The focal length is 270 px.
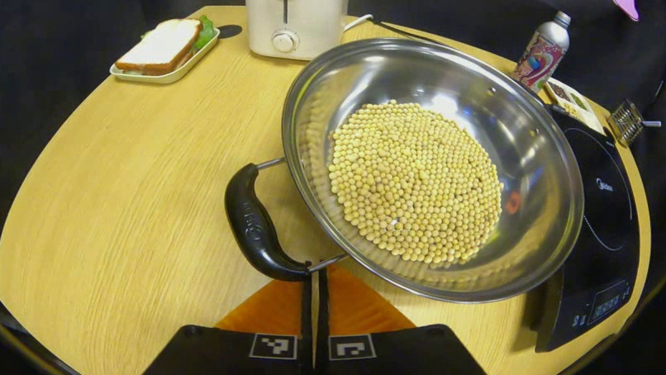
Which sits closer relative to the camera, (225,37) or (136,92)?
(136,92)

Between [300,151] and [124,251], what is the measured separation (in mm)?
176

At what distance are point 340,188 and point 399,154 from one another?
0.07 m

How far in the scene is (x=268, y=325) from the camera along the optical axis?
9.1cm

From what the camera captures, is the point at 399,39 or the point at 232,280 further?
the point at 399,39

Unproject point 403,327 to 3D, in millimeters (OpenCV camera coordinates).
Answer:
(28, 64, 89)

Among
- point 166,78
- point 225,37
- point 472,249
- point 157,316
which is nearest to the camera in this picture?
point 157,316

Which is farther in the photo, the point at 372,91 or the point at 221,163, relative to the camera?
the point at 372,91

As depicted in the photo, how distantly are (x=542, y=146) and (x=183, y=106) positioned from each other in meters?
0.39

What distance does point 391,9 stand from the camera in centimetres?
46.5

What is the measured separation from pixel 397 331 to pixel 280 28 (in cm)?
32.9

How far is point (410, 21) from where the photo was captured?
48.9 cm

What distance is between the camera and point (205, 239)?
0.600ft

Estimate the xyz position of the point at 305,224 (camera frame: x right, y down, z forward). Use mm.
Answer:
(-21, 33, 202)

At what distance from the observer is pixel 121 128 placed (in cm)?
22.2

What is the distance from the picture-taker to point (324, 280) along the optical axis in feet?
0.44

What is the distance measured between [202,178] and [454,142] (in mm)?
248

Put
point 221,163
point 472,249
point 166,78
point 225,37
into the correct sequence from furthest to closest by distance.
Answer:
1. point 225,37
2. point 166,78
3. point 221,163
4. point 472,249

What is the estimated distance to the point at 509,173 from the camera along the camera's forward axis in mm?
232

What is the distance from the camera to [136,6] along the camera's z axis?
36.9 centimetres

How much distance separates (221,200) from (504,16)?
0.71 meters

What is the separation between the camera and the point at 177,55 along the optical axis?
24.6 centimetres

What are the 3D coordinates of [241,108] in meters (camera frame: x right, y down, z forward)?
(-0.097, -0.093, 0.257)
